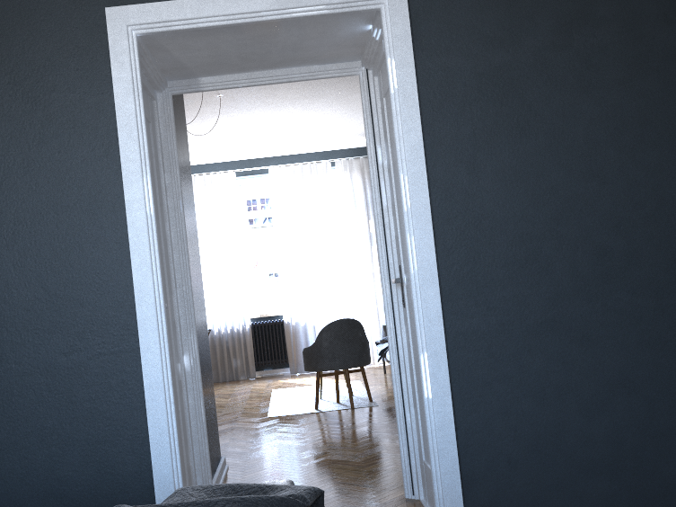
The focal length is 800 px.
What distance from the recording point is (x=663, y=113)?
322cm

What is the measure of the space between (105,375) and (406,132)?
1.50 metres

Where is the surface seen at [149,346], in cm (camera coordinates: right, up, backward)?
(-73, -36, -302)

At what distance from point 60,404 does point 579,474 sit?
203 centimetres

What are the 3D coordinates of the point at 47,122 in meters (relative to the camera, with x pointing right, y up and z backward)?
(-1.14, 0.51, -3.07)

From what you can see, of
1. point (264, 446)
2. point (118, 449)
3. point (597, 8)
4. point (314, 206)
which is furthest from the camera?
point (314, 206)

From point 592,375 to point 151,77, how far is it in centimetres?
235

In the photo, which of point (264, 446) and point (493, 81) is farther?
point (264, 446)

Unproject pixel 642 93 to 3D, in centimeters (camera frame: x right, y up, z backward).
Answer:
(119, 62, -322)

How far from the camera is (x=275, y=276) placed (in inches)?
431

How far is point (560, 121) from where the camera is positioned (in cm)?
319

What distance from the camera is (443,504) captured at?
3078mm

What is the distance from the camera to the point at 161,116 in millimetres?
4007

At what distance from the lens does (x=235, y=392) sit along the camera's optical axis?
920 centimetres

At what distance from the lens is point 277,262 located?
10.6 metres

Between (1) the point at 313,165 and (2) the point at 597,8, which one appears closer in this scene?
(2) the point at 597,8

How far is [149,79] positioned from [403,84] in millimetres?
1314

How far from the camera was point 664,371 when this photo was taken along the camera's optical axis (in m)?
3.17

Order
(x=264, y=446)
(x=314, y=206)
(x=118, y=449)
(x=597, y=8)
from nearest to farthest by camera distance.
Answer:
(x=118, y=449) → (x=597, y=8) → (x=264, y=446) → (x=314, y=206)

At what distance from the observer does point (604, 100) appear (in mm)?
3206

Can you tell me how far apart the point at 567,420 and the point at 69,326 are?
1.97 meters

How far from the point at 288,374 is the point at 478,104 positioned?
7844mm
